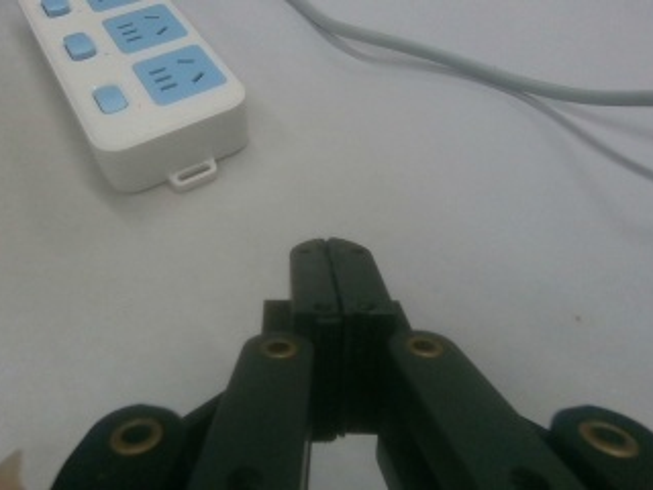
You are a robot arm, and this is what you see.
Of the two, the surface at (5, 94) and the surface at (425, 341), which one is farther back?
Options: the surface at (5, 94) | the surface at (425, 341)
the surface at (5, 94)
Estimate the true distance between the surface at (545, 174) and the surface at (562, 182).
0.008 m
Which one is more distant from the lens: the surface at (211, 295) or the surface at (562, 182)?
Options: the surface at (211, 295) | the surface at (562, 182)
the surface at (562, 182)
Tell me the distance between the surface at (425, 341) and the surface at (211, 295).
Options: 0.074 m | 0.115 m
0.115 m
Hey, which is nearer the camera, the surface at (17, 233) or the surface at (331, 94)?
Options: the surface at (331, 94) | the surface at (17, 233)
the surface at (17, 233)
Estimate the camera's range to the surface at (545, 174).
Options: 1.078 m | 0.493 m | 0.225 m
0.225 m
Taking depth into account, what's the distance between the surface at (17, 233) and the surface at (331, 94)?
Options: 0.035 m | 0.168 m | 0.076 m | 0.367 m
0.168 m
